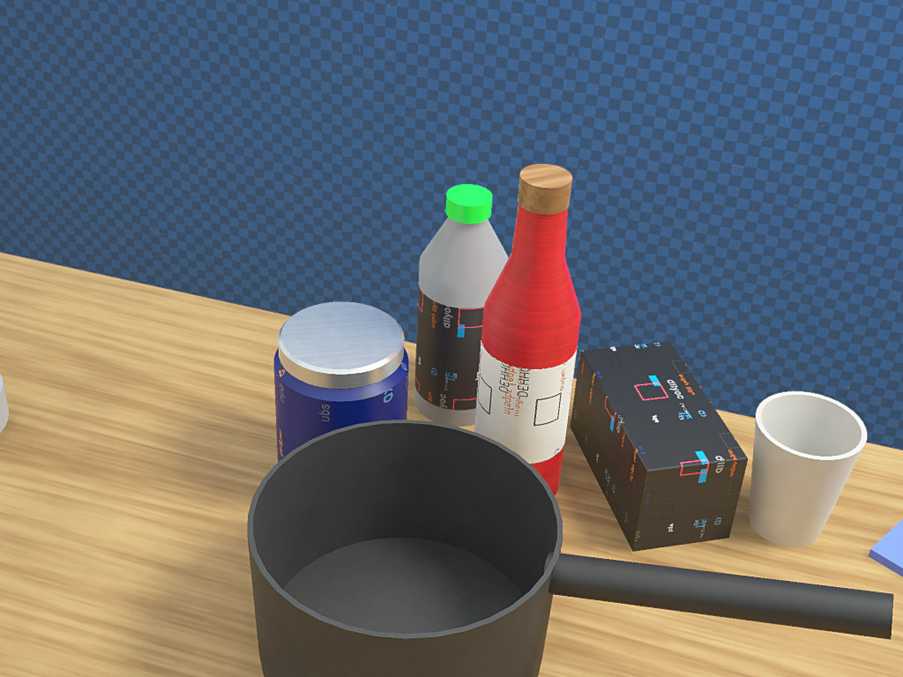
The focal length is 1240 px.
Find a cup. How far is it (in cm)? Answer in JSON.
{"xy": [794, 478], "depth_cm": 76.4}
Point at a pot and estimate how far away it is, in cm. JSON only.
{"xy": [458, 562], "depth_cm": 77.3}
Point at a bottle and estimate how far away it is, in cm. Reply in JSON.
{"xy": [455, 307], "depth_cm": 83.3}
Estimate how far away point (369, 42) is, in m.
1.227
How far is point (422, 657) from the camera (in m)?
0.612
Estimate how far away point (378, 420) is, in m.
0.774
